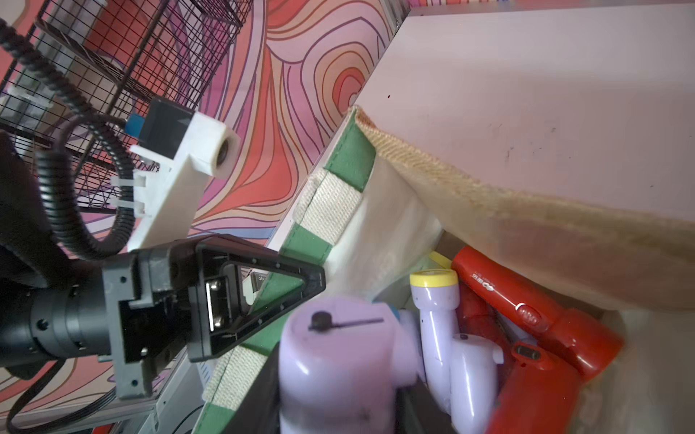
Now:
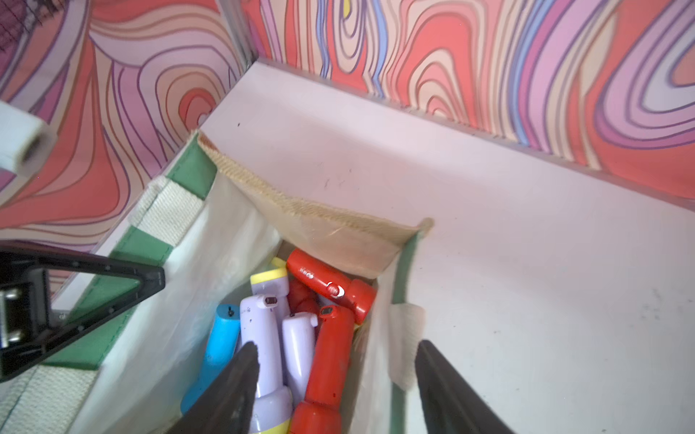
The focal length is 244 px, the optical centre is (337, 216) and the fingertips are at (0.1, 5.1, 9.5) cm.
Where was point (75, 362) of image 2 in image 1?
[259, 347]
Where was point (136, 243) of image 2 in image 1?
[300, 240]
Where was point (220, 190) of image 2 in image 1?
[379, 177]
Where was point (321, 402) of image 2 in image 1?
out of view
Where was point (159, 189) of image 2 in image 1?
[317, 183]
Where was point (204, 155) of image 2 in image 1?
[362, 137]
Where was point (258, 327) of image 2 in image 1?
[424, 346]
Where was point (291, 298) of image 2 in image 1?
[460, 312]
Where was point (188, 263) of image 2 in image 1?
[346, 261]
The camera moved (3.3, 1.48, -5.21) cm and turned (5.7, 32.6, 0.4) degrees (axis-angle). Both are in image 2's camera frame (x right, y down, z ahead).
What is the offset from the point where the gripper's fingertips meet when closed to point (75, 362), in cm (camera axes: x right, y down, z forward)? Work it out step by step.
Match in image 1: (259, 347)
Lens distortion: small
Without the rotation = (259, 347) rotated by (-5.7, -32.6, -0.4) degrees = (25, 463)
Shift in y = 463 - 362 = 101 px
Pixels from centre = 463 - 216 = 247 px
Depth = (focal length · move down - pixels from centre · move ahead) / shift = (244 · 1.48 - 247 · (-5.21)) / 101 = (361.12 - (-1286.87)) / 101 = 1647.99 / 101 = 16.3 cm
Right of the camera ≈ -17.6 cm
Down from the camera ≈ 9.2 cm
From the fingertips = (right, down, depth) - fingertips = (-17.6, 9.2, 16.3) - (0.1, 5.1, 9.5) = (-17.7, 4.1, 6.8) cm
Would the fingertips close on that exact spot? no
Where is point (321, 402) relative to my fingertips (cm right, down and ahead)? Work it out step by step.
Match in image 1: out of view, so can't triangulate
Depth ≈ 22.6 cm
Right of the camera ≈ -1.4 cm
Down from the camera ≈ 16.1 cm
From the fingertips = (right, down, depth) - fingertips = (-1.4, 16.1, 22.6) - (0.1, 5.1, 9.5) = (-1.5, 11.0, 13.1) cm
Would the fingertips close on that exact spot? no
